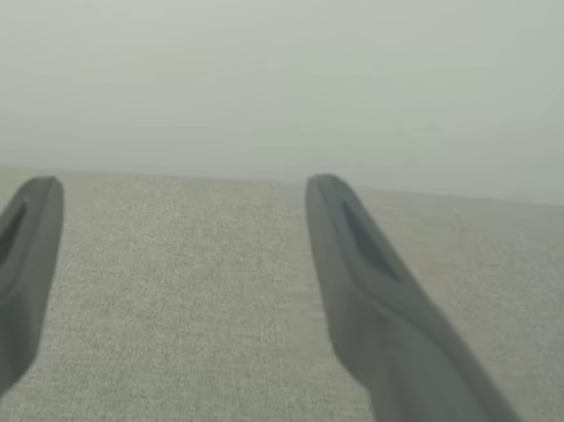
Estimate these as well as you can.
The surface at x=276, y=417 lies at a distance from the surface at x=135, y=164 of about 44.4 cm.
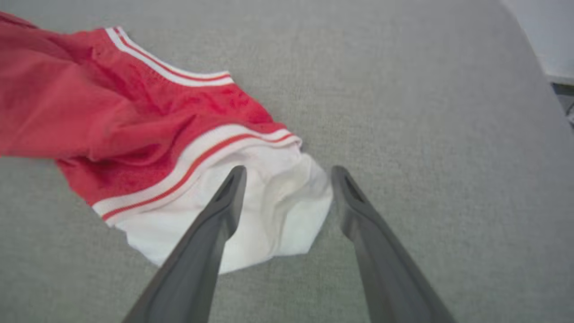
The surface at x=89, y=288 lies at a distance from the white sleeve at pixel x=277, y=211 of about 13.4 cm.
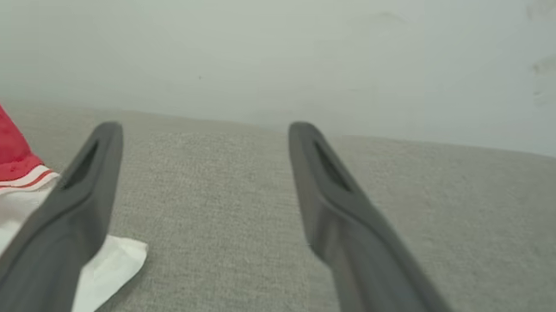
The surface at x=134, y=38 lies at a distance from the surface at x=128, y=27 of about 1.6 cm.
